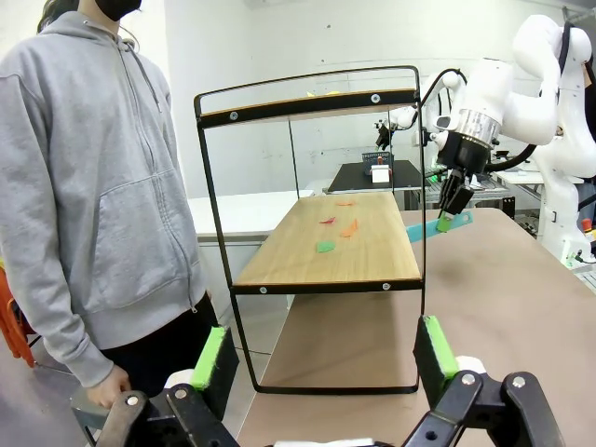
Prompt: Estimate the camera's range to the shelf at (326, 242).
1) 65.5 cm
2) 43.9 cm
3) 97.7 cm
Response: 2) 43.9 cm

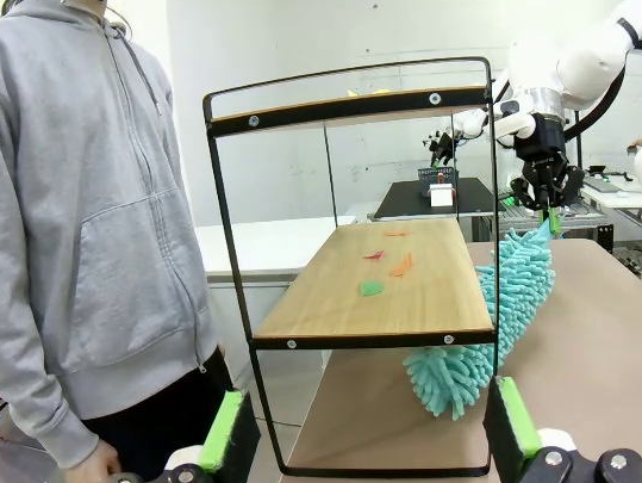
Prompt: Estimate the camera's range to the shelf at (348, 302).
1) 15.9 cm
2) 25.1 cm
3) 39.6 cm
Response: 3) 39.6 cm

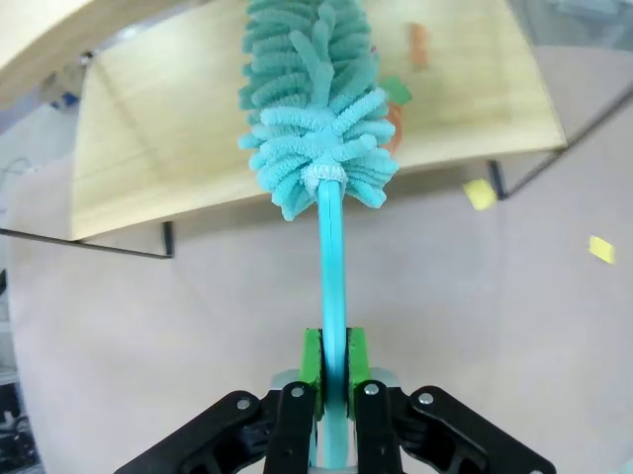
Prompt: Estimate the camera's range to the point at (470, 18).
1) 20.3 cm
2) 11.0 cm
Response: 1) 20.3 cm

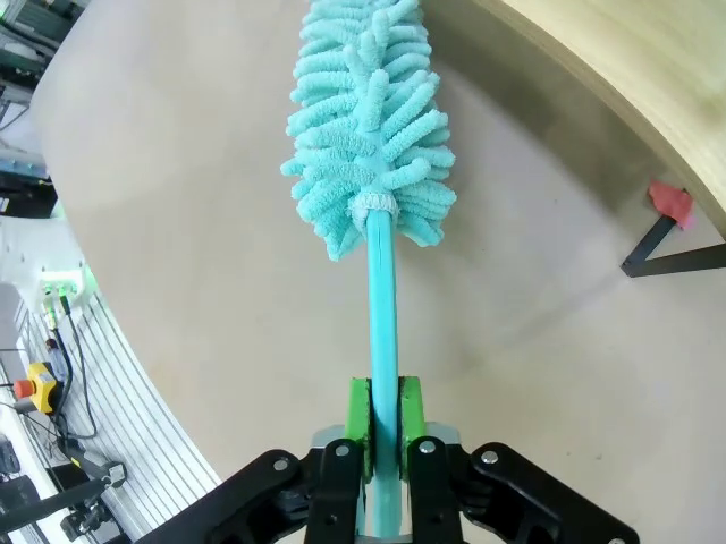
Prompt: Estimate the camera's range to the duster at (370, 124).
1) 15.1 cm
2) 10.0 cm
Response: 1) 15.1 cm

